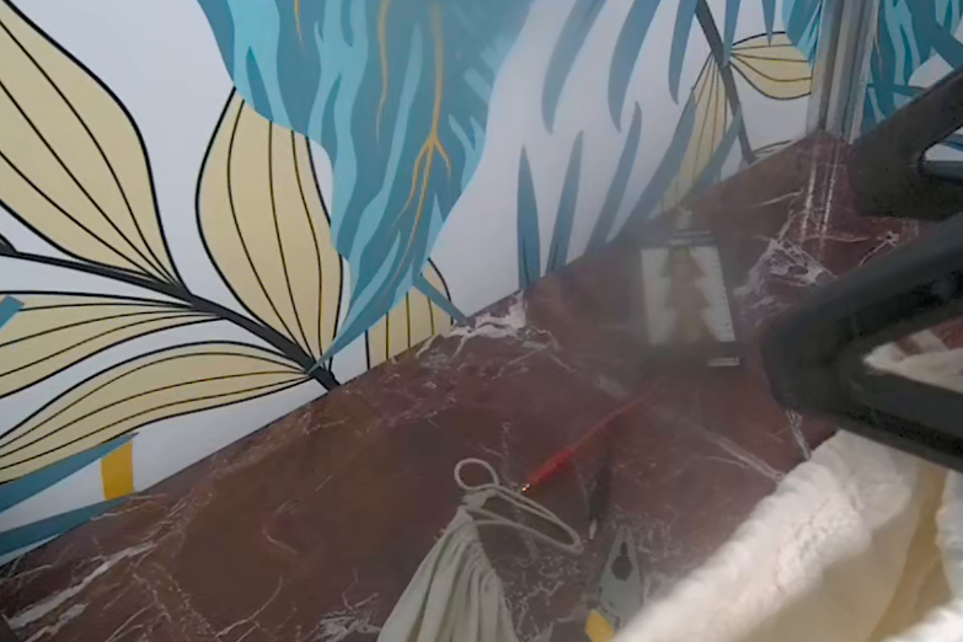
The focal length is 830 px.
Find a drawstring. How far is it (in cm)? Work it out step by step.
Pixel: (546, 530)
Opposite edges: (455, 473), (553, 548)
Span in pixels = √((553 - 455)² + (548 - 473)²) = 123 px
True span ≈ 7.9 cm
Distance from the camera = focal length · true span / span in pixels = 830 · 7.9 / 123 = 53.3 cm
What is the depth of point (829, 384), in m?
0.134
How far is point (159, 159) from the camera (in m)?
0.458
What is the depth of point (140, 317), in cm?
49.3
